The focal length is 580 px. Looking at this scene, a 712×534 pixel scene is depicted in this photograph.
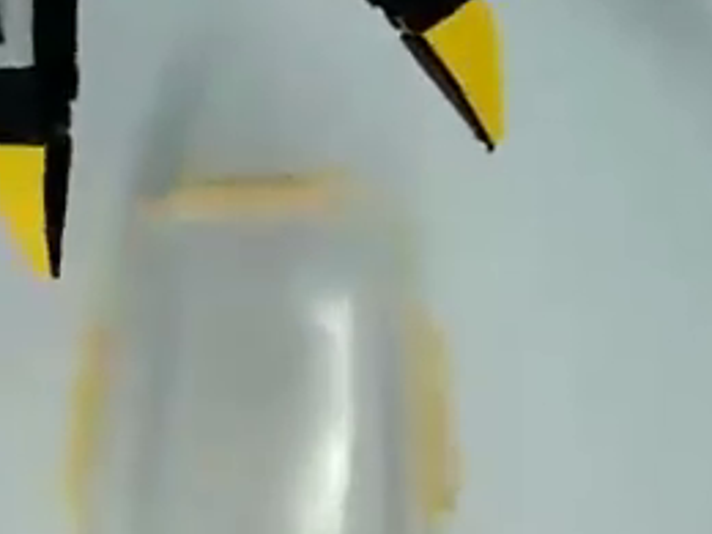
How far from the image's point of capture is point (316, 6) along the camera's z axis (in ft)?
1.324

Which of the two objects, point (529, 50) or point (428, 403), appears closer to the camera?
point (428, 403)

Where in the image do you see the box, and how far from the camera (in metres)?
(258, 442), 0.231 metres

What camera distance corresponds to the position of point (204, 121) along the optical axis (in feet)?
1.087

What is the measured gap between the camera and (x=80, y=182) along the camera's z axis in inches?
12.00

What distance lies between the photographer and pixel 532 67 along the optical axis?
379mm

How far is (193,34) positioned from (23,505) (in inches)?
12.77

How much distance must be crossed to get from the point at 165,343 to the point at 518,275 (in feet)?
0.568

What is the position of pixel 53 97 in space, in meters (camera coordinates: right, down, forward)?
(-0.081, -0.050, 0.141)

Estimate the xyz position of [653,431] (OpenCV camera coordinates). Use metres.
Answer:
(0.143, 0.072, 0.243)

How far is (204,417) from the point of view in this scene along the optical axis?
0.235 meters

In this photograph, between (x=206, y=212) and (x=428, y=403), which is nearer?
(x=428, y=403)

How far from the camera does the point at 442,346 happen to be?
0.259 m

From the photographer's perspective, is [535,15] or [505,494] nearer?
[505,494]

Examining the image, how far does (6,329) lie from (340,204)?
183 millimetres

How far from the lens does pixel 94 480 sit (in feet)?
0.709

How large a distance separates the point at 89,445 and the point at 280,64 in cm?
26.0

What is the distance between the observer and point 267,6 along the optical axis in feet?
1.320
